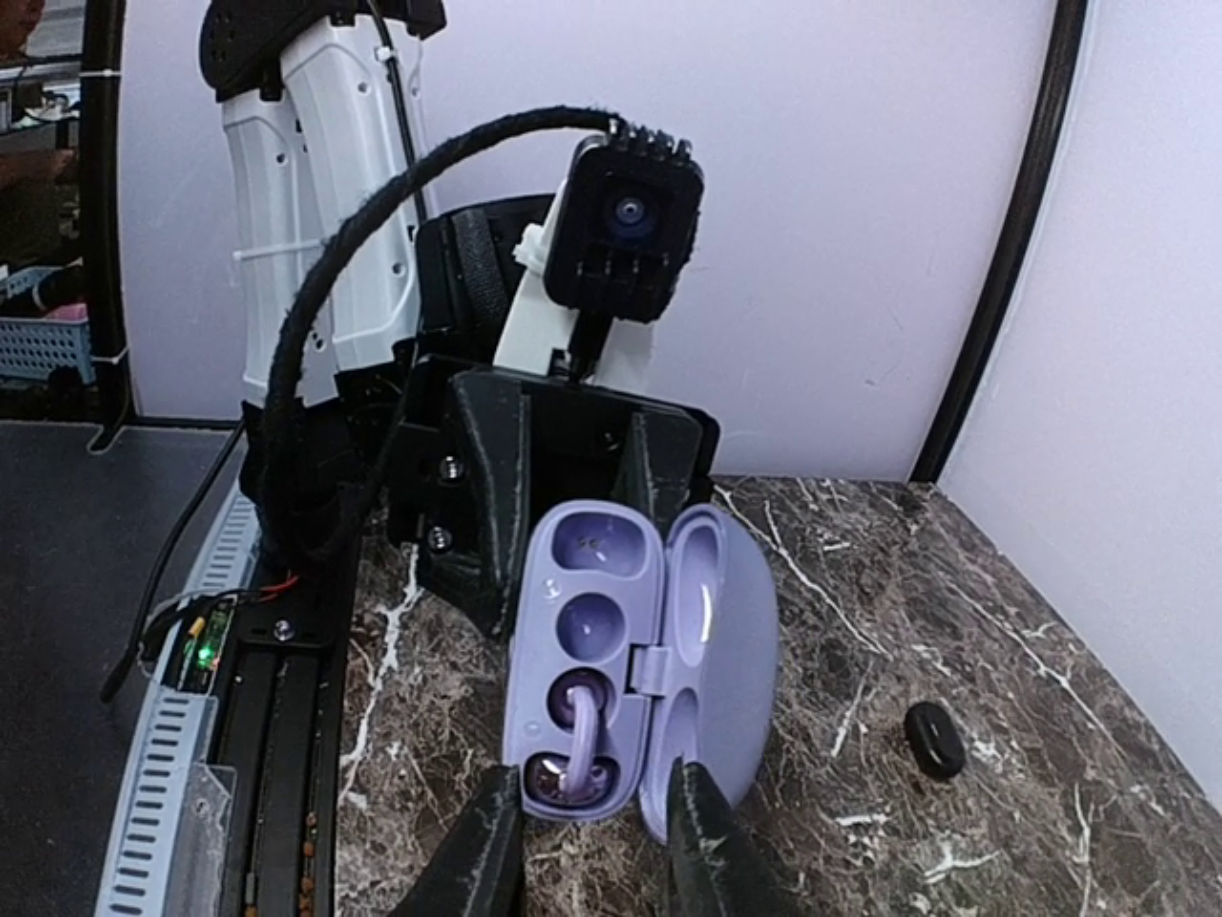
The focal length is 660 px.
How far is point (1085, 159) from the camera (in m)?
0.57
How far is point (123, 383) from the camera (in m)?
0.55
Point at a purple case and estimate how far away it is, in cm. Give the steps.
Pixel: (663, 629)
Edge pixels: (510, 651), (773, 684)
Apparent span = √((773 − 510)² + (684 − 651)²) = 265 px
Physical span ≈ 4.8 cm
Depth = focal length × physical span / apparent span = 660 × 4.8 / 265 = 12.0 cm
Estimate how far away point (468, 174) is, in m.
0.56
